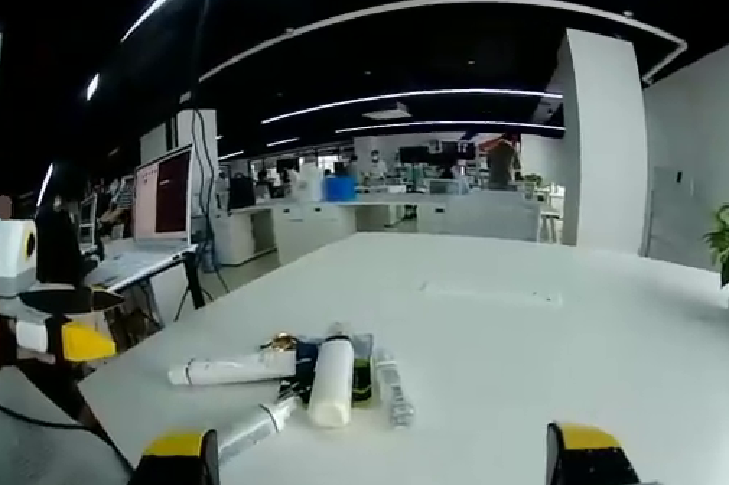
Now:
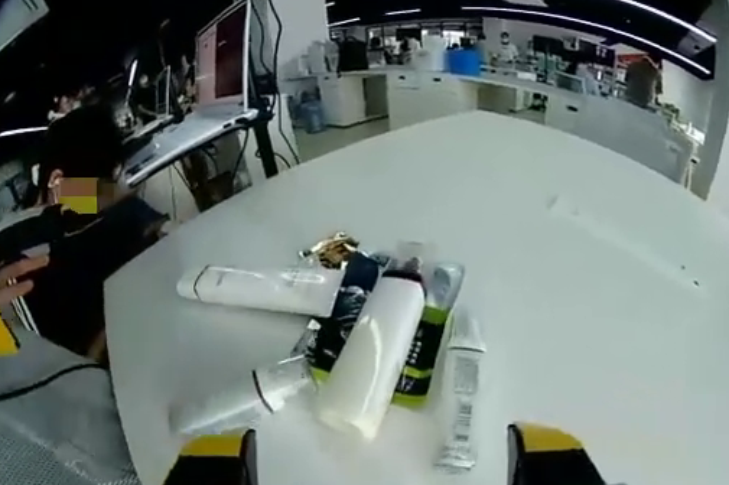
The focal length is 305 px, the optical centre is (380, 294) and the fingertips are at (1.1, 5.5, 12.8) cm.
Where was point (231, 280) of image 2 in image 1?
[215, 365]
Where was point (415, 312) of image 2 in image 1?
[350, 355]
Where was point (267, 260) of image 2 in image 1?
[232, 355]
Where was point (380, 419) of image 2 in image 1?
[349, 409]
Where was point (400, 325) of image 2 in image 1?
[344, 360]
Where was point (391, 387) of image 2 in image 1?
[350, 391]
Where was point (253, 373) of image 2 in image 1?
[260, 405]
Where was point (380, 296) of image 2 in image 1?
[326, 350]
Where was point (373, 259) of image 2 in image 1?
[310, 343]
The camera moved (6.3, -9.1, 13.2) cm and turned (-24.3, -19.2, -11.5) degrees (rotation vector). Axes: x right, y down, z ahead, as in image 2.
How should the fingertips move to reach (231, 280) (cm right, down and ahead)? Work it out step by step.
In image 1: (215, 365)
Lens distortion: too large to triangulate
Estimated depth ≈ 27.7 cm
Right of the camera ≈ -14.8 cm
Down from the camera ≈ -1.4 cm
Offset = (right, down, depth) - fingertips = (-14.8, -1.4, 27.7) - (1.1, 5.5, 12.8) = (-15.9, -6.9, 14.9) cm
Between the fingers? no
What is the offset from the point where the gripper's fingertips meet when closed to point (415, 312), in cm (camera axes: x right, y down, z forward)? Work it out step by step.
In image 1: (350, 355)
Lens distortion: small
With the camera's turn undone = (350, 355) rotated by (24.3, 19.2, 11.5) degrees = (456, 226)
Shift in y = 226 - 312 = -86 px
Pixels from centre = 226 - 294 = -68 px
Depth = (focal length · move down - pixels from centre · move ahead) / shift = (305 · (-9.1) - (-68) · 13.2) / (-86) = (-2775.5 - (-897.6)) / (-86) = -1877.9 / (-86) = 21.8 cm
Right of the camera = (x - centre x) · depth / focal length = (415 - 380) · 21.8 / 305 = 2.5 cm
Down from the camera = (y - centre y) · depth / focal length = (312 - 294) · 21.8 / 305 = 1.3 cm
Offset = (right, down, depth) - fingertips = (2.5, 1.3, 21.8) - (1.1, 5.5, 12.8) = (1.4, -4.2, 9.0) cm
Between the fingers? no
